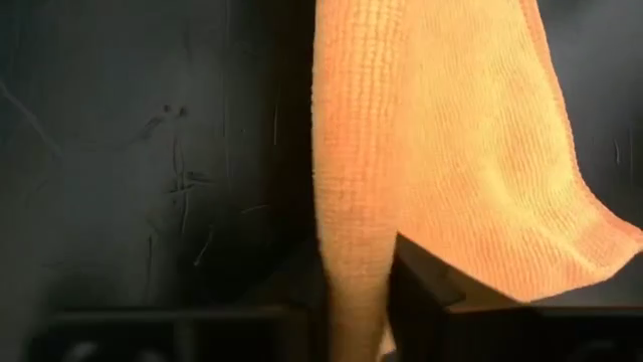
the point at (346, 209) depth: 3.1 inches
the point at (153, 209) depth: 3.9 inches
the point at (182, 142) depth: 4.1 inches
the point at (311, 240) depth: 3.6 inches
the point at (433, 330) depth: 2.4 inches
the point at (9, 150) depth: 3.5 inches
